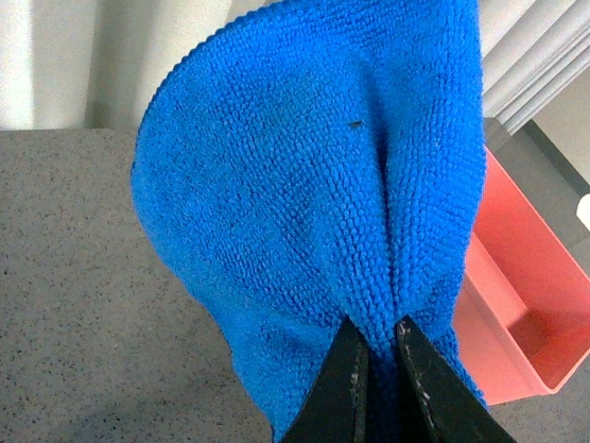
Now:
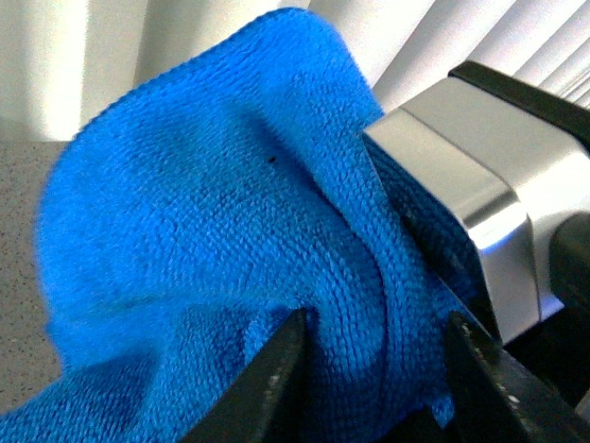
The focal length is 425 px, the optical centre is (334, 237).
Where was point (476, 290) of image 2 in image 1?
moved
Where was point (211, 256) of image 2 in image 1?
moved
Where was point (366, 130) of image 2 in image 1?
moved
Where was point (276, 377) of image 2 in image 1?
moved
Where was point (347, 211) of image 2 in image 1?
moved
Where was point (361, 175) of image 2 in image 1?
moved
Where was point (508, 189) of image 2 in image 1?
moved
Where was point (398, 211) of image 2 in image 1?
moved
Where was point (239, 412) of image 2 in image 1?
on the gripper
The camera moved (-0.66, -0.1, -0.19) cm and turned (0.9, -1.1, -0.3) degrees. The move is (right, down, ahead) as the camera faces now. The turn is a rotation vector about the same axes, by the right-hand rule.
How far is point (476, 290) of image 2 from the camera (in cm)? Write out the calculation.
In image 1: it moved, so can't triangulate
Depth by eye ≈ 8.5 cm
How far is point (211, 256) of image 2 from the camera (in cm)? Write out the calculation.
In image 1: it moved, so can't triangulate
Depth by eye ≈ 10.6 cm
